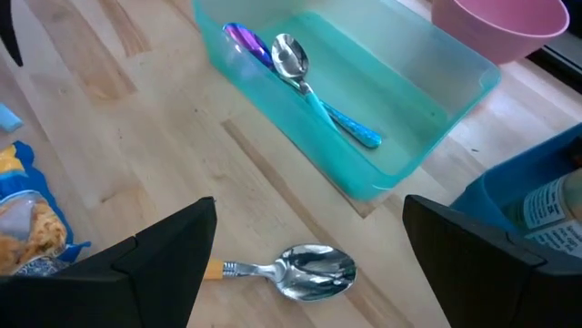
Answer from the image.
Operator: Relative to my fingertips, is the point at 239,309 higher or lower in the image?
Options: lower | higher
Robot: lower
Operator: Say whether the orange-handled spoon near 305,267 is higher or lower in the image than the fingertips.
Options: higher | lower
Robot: lower
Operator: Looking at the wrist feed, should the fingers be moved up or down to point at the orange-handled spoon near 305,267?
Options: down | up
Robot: down
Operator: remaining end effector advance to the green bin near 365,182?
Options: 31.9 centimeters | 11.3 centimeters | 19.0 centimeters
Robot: 11.3 centimeters
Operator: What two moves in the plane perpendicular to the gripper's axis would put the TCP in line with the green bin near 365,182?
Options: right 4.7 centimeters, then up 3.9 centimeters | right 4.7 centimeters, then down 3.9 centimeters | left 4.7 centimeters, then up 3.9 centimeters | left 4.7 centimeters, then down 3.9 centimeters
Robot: right 4.7 centimeters, then down 3.9 centimeters
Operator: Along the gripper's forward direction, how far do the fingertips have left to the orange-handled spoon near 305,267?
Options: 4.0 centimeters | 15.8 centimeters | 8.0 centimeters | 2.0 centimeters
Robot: 8.0 centimeters
